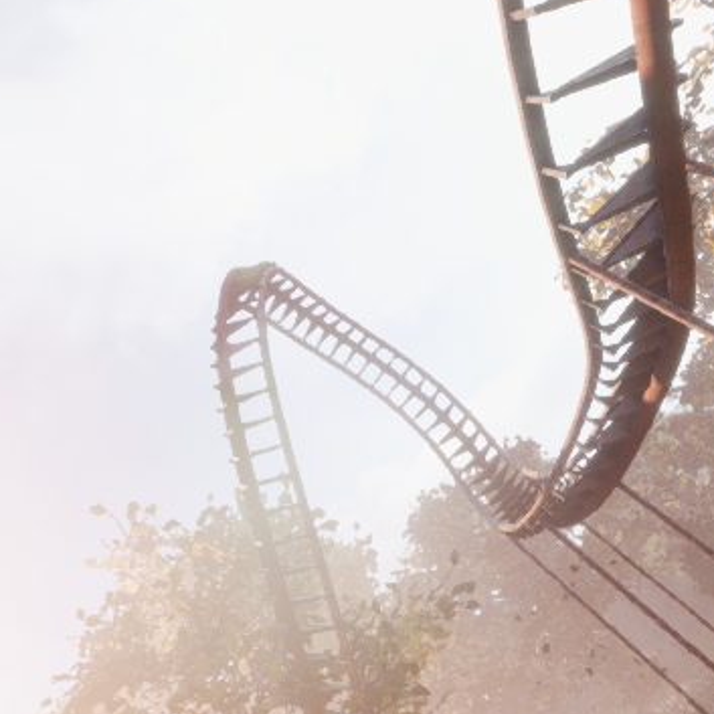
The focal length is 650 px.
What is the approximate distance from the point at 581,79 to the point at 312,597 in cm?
1650

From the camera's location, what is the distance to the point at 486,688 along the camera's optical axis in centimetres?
8740

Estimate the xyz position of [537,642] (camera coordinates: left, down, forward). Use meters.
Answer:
(-20.99, 34.42, 88.08)

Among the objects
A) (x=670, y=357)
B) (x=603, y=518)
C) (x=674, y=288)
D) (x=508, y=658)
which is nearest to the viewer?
(x=674, y=288)

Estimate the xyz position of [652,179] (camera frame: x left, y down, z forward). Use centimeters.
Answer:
(-373, -236, 888)

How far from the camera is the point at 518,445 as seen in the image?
75720 millimetres

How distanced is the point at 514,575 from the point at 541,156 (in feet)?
239

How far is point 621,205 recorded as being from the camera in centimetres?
882

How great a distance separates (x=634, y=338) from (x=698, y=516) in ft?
179

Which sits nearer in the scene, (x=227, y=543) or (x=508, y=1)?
(x=508, y=1)

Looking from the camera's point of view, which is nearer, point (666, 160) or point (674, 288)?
point (666, 160)

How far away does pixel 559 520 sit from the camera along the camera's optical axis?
18953 millimetres

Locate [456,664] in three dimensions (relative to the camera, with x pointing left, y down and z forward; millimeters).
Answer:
(-9794, 32791, 76451)

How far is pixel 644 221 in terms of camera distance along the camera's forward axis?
9681 mm

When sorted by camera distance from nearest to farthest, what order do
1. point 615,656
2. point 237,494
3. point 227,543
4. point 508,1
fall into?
point 508,1 → point 227,543 → point 237,494 → point 615,656

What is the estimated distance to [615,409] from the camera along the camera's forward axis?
1468 cm

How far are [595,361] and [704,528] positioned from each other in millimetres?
52012

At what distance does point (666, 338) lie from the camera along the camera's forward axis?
40.9ft

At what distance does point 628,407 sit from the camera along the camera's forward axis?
14703mm

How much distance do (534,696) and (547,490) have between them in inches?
3168

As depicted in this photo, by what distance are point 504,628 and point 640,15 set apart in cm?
8283

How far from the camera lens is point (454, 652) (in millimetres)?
75944

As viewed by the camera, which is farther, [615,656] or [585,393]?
[615,656]
